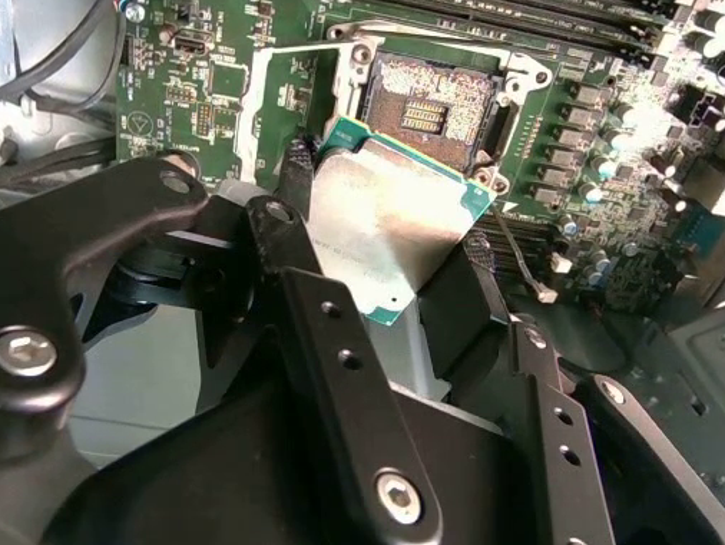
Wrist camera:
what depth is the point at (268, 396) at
7.9cm
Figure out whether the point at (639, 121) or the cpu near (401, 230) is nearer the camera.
The cpu near (401, 230)
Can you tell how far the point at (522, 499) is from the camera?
8.0cm
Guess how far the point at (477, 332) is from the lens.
12.8cm
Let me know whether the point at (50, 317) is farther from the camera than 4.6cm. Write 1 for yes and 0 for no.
1
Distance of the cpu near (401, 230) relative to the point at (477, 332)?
3.5cm
